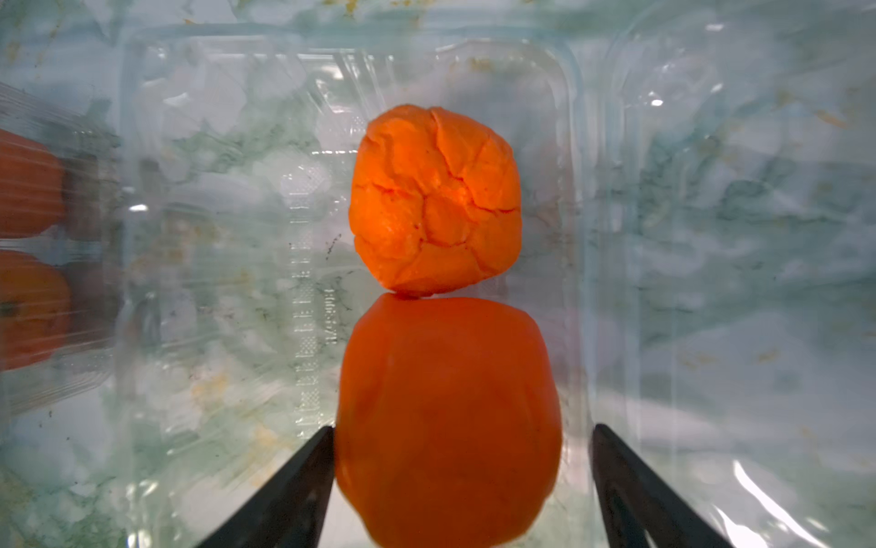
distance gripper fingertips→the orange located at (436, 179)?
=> 7.7 cm
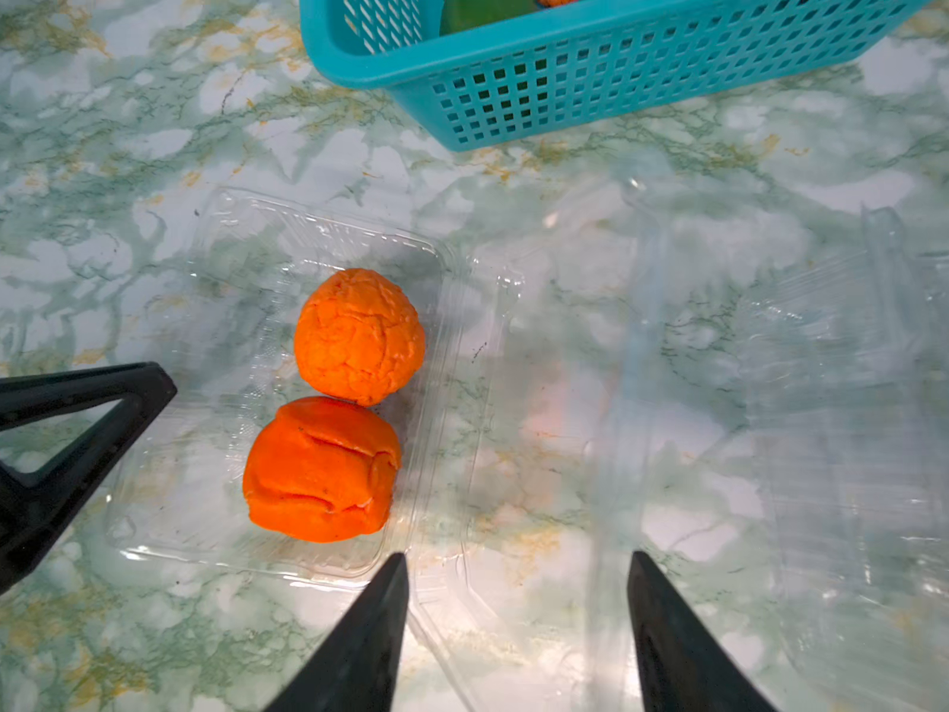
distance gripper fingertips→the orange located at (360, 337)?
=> 14.5 cm
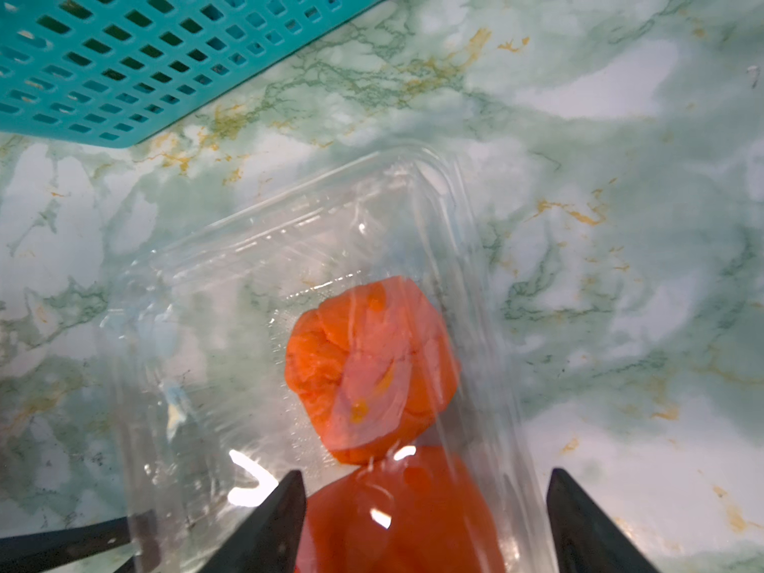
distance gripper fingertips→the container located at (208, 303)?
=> 15.5 cm
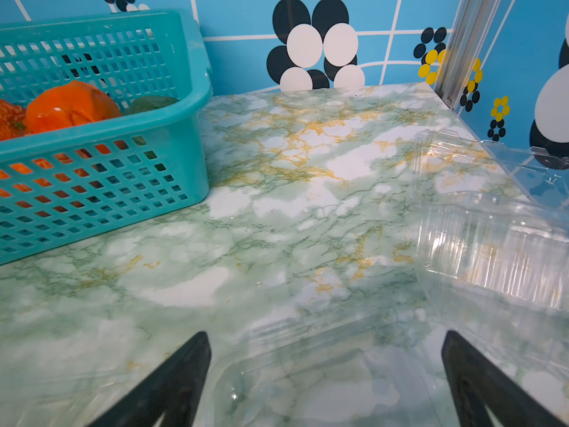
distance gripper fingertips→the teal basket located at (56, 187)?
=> 20.8 cm
